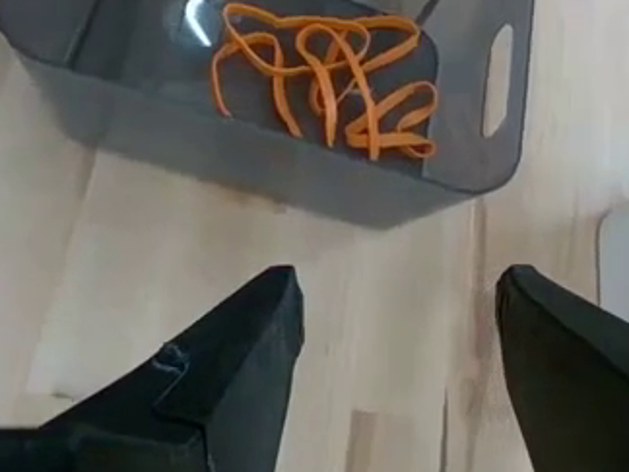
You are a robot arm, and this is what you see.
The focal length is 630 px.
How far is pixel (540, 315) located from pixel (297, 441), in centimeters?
20.3cm
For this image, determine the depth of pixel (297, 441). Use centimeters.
I'd estimate 27.1cm.
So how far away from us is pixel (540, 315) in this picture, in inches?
Pixel (540, 315) sits about 3.4in away.
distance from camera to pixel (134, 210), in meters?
Approximately 0.279m.
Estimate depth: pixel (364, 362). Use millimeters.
Depth: 287mm.
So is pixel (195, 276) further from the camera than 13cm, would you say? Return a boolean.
True
